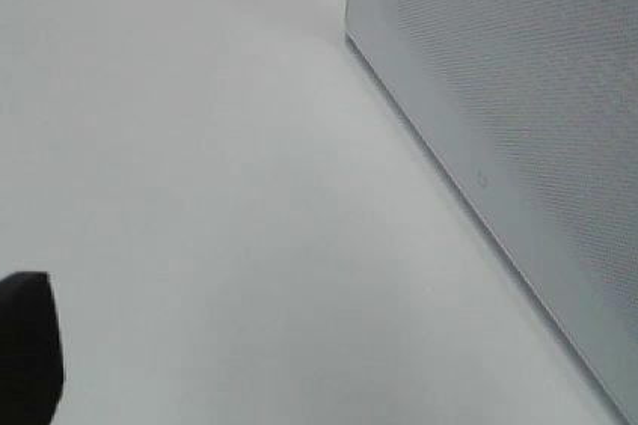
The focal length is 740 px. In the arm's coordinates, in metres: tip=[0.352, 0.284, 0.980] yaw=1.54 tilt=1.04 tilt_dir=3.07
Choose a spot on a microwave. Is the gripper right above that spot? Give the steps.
Microwave: at (588, 118)
Going straight down, the gripper lands: below the picture
Gap right in the picture ≈ 0.113 m
Gap up in the picture ≈ 0.159 m
Picture right, in the arm's axes = (cos(yaw), sin(yaw)) = (cos(1.54), sin(1.54)) = (0.031, 1.000)
Picture up, in the arm's axes = (-sin(yaw), cos(yaw)) = (-1.000, 0.031)
Move = gap right × picture right + gap up × picture up = 0.113 × (0.031, 1.000) + 0.159 × (-1.000, 0.031) = (-0.155, 0.118) m
New position = tip + move = (0.352, 0.284) + (-0.155, 0.118) = (0.197, 0.402) m
Length of the move = √((-0.155)² + 0.118²) = 0.195 m
Lined up (within 0.02 m)? 0.195 ≥ 0.02, so no
